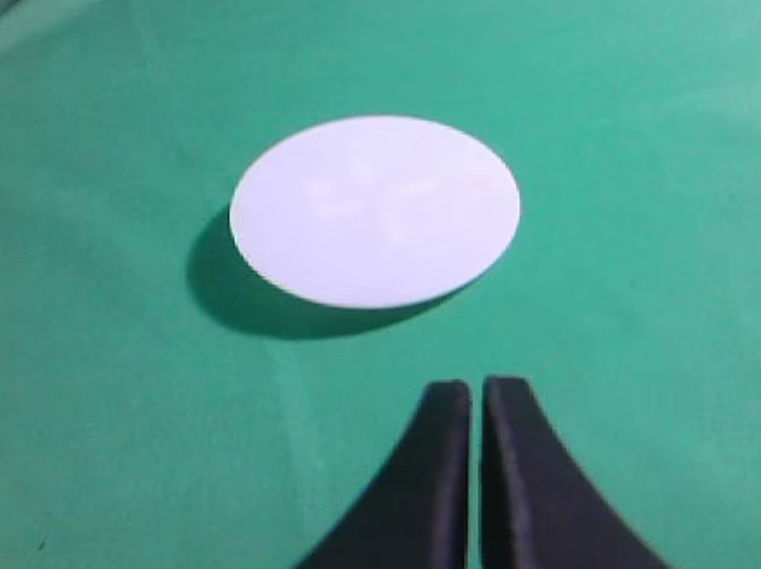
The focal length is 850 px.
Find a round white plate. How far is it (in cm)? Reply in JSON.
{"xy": [378, 211], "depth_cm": 34.4}
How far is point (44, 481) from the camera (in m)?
0.269
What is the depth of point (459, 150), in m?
0.372
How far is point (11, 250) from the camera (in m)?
0.360
